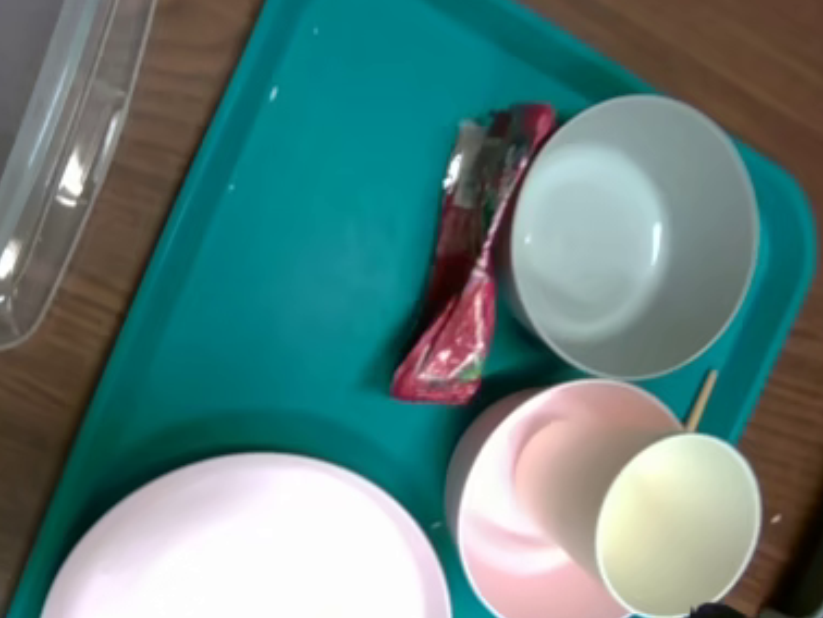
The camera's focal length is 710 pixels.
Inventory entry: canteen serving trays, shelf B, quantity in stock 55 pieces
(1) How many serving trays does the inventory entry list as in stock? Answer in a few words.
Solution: 55 pieces
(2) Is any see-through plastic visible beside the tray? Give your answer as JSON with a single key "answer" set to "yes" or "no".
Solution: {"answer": "yes"}
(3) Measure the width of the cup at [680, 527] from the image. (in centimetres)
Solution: 9.0 cm
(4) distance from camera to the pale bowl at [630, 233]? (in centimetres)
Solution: 34.8 cm
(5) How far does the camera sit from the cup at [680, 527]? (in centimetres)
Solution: 27.8 cm
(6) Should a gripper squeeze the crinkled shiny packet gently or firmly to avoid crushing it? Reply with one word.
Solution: Gently
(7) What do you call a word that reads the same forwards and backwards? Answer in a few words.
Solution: A palindrome
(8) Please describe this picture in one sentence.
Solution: A teal tray on a wood-grain surface holds a white plate, a pale grey bowl, a pink bowl with a cream cup in it, and a crumpled red wrapper, with a clear plastic container off to the left.
